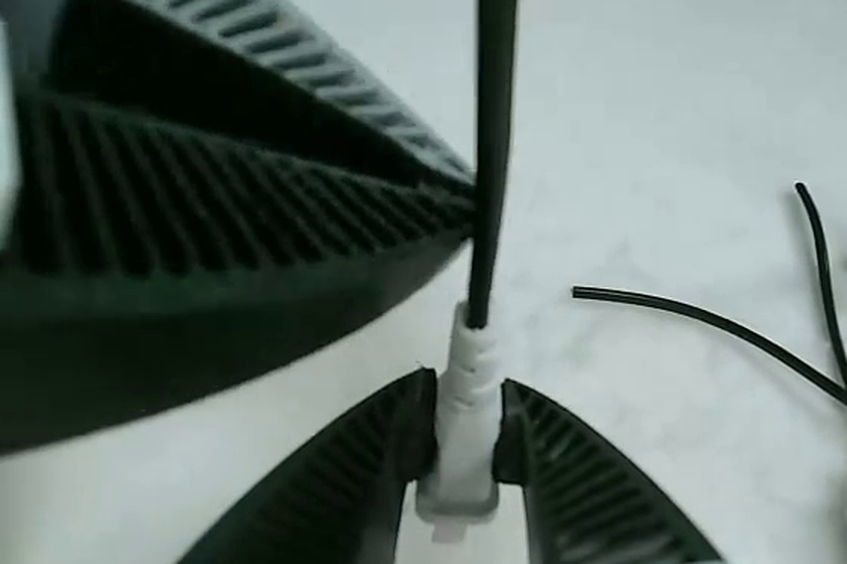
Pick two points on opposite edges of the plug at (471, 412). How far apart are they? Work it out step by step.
Physical size ~ 1.2 cm
Edge pixels: (436, 407), (501, 417)
Size in pixels = sqrt((501 - 436)**2 + (417 - 407)**2) = 66 px
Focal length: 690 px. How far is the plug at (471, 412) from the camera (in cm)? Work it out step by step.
Depth = focal length * physical size / size in pixels = 690 * 1.2 / 66 = 12.5 cm
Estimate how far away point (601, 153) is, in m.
0.323
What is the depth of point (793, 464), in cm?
21.8
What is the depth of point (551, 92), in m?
0.354
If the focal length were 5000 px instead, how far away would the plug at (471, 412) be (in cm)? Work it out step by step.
Depth = focal length * physical size / size in pixels = 5000 * 1.2 / 66 = 90.9 cm
